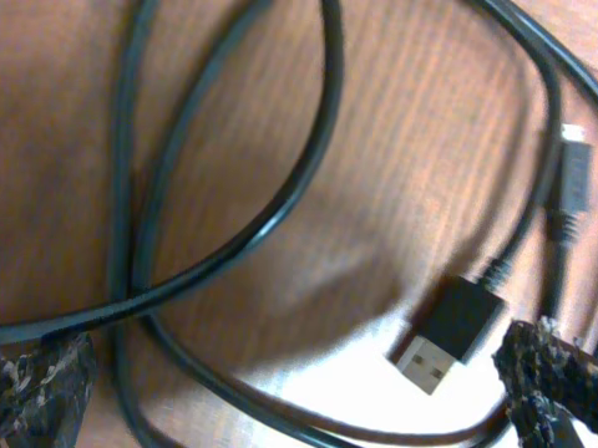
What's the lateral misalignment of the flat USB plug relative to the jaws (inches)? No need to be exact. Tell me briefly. Probably 2 inches to the right.
